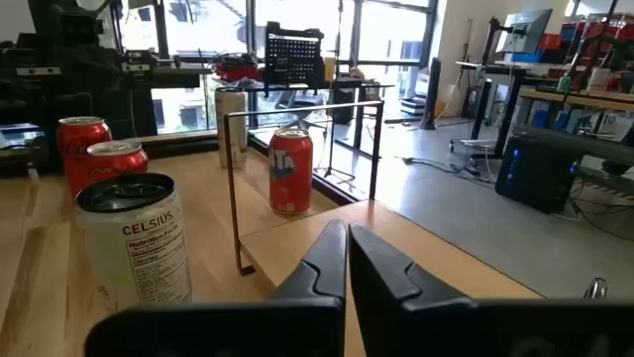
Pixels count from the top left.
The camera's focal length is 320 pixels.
Q1. Relative to the TCP, is the red beverage can at [291, 144] off to the right?
A1. No

Q2. How big is the sideways gap from the hand to the white can at [131, 209], and which way?
A2. For the fingers to line up with the white can at [131, 209], the hand should shift 117mm left.

Q3. How far forward along the approach axis does the red beverage can at [291, 144] sit relative to the gripper's fingertips?
A3. Depth-wise, along the approach, the red beverage can at [291, 144] lies in front of the fingers by 344mm.

Q4. how far do I still have to push forward to be even with the white can at [131, 209]
A4. The forward offset of the white can at [131, 209] from the gripper's fingertips along the gripper's pointing direction is 64mm.

